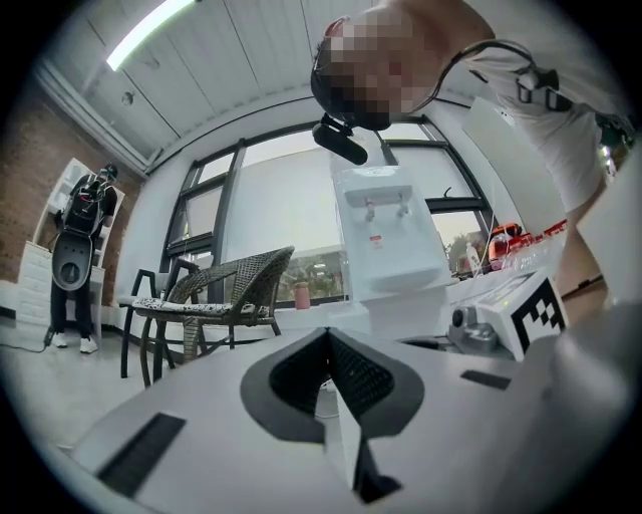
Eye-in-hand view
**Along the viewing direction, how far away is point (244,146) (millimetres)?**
It's about 1697 millimetres away.

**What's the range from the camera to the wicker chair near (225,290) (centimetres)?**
About 117.2 centimetres.

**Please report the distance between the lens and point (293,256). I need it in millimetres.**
The depth is 1189 millimetres.

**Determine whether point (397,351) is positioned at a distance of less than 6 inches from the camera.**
Yes.

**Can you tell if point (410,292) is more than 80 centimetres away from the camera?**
No.

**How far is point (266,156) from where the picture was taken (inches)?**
Point (266,156) sits about 63.7 inches away.

